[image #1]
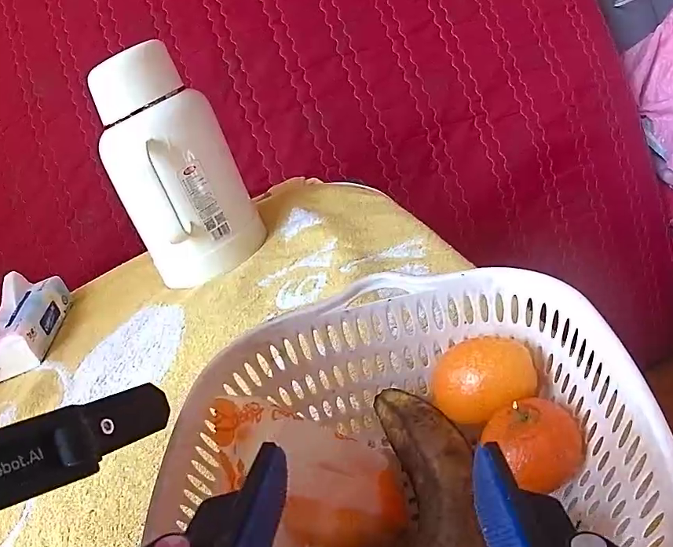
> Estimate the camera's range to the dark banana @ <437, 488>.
The depth is 6.5 inches.
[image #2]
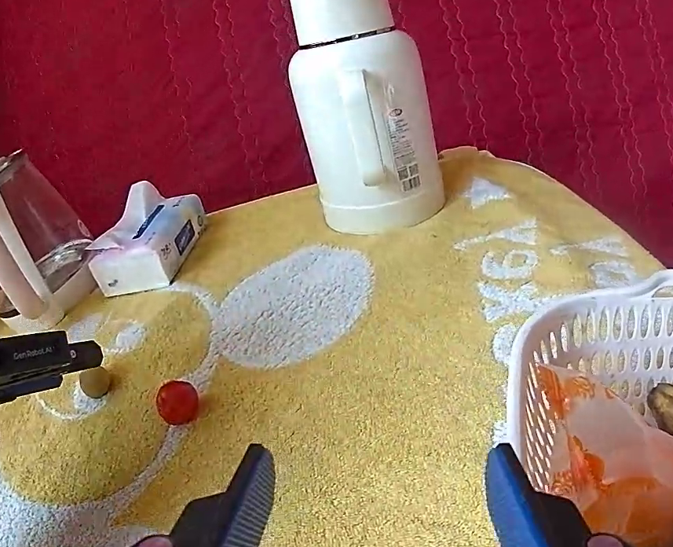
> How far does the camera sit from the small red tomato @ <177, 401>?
11.3 inches from the camera.
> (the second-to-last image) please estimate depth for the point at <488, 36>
I'd estimate 33.7 inches.
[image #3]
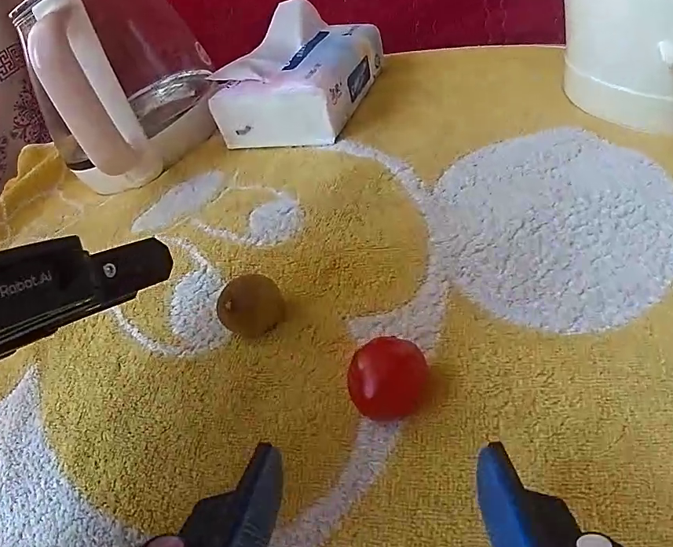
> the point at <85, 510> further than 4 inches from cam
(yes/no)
yes
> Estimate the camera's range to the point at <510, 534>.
Its depth is about 3.2 inches.
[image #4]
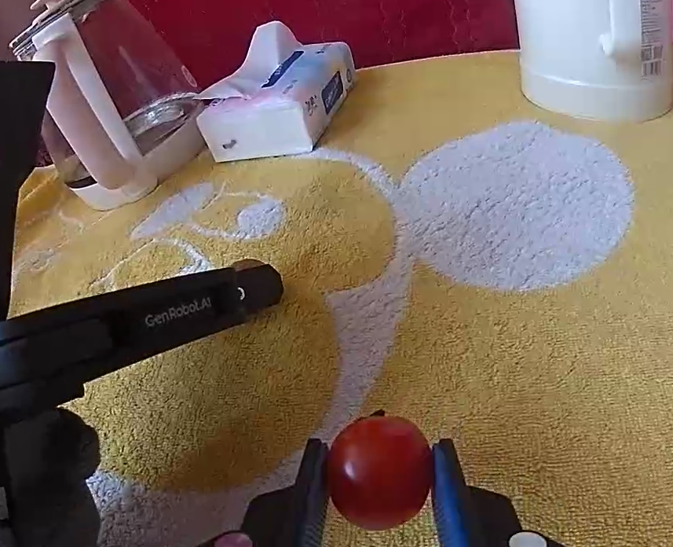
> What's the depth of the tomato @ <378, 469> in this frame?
Its depth is about 4.2 inches.
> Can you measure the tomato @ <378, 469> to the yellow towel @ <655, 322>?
They're about 5.4 inches apart.
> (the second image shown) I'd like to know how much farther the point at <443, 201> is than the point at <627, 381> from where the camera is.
The gap is 11.2 inches.
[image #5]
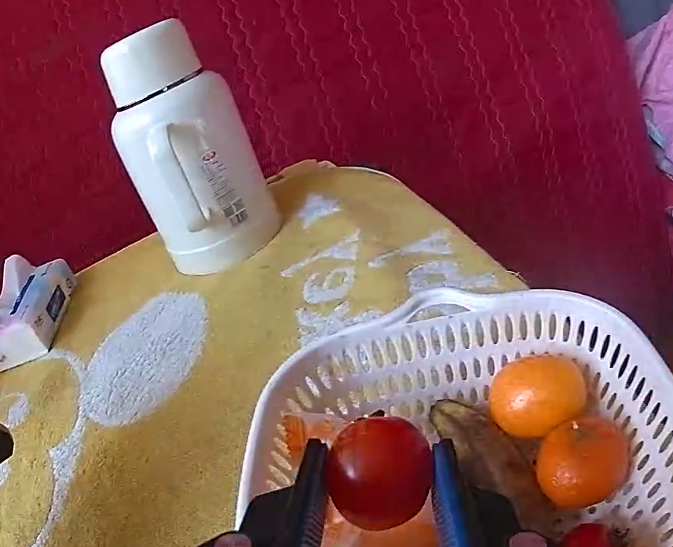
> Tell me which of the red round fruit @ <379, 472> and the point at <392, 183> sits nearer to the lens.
The red round fruit @ <379, 472>.
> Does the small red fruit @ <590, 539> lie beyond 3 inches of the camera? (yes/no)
yes
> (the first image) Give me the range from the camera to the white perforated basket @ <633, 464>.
Around 4.7 inches.
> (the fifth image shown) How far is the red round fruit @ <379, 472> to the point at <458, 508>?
Roughly 1.1 inches in a straight line.
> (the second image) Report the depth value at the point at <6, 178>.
It's about 17.0 inches away.
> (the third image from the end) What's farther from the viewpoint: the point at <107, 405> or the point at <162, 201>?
The point at <162, 201> is farther.
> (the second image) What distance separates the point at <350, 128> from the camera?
Roughly 14.9 inches.
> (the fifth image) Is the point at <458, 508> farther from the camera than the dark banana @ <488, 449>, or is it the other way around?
The dark banana @ <488, 449>, it's more distant.
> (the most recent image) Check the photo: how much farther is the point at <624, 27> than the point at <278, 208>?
About 19.0 inches further away.
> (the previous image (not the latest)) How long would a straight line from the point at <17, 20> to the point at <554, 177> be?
The distance is about 38.9 inches.
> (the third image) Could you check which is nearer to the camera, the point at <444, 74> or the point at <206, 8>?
The point at <444, 74> is the nearer one.
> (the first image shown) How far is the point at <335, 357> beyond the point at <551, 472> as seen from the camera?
Approximately 3.0 inches.
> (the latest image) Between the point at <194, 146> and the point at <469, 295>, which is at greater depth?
Looks like the point at <194, 146>.
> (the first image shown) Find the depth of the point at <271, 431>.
7.0 inches.
